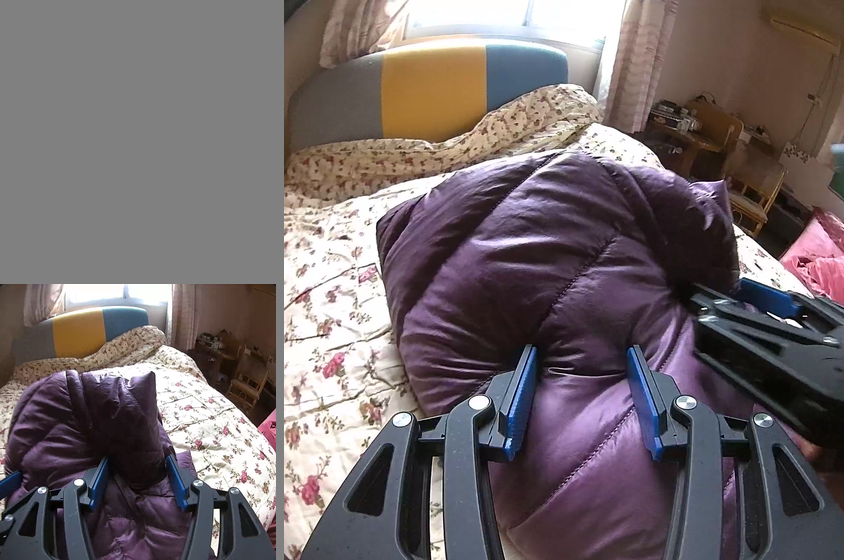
quick q: the spot at pixel (363, 249) under 400 mm from the cam? Write 1 for yes and 0 for no.
1

From the camera's point of view, is the spot at pixel (663, 410) or the spot at pixel (677, 252) farther away? Reply in plain English.
Of the spot at pixel (677, 252) and the spot at pixel (663, 410), the more distant from the viewpoint is the spot at pixel (677, 252).

Depth to the spot at pixel (455, 150), please. Report lengths in mm. Reply in plain English.
From the viewpoint of this photo, the spot at pixel (455, 150) is 722 mm away.

What's the camera depth reading for the spot at pixel (528, 318)? Report lengths in mm. Reply in plain English.
Measured from the camera, the spot at pixel (528, 318) is 123 mm away.

Check whether the distance from the camera to the spot at pixel (659, 219) is below 200 mm. Write 1 for yes and 0 for no.
1

Let me know the depth of the spot at pixel (449, 333). Report lengths in mm. Reply in plain English.
Seen from the camera, the spot at pixel (449, 333) lies at a depth of 128 mm.

